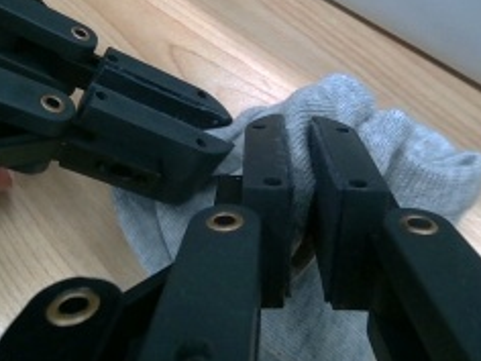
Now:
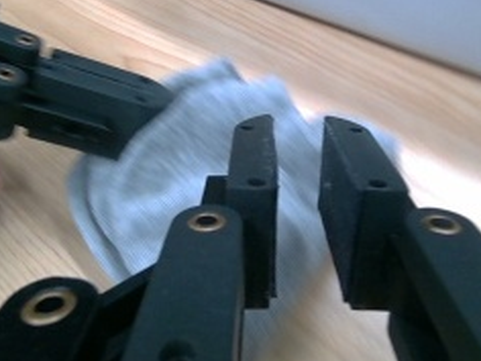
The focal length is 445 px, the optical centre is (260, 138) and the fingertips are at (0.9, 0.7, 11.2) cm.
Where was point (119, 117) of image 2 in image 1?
[173, 161]
